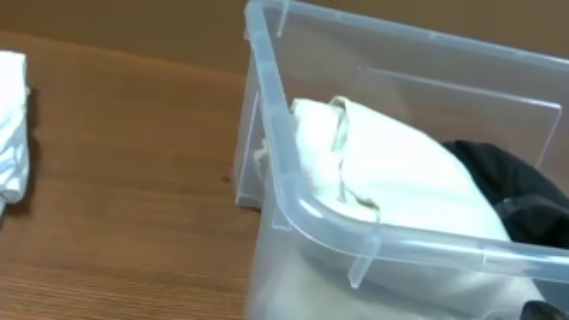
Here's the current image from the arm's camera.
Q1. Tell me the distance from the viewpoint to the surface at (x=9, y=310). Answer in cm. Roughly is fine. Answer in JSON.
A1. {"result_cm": 29}

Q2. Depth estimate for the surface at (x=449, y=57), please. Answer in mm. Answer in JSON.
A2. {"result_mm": 452}

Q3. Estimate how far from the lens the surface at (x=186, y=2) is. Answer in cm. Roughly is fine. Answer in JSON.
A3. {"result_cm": 57}

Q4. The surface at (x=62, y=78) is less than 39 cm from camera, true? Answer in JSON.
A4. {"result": false}

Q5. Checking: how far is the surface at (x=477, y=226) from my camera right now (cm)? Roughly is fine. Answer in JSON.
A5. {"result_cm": 32}

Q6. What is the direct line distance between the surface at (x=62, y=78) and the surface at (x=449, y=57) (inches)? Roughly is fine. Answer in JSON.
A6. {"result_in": 14}

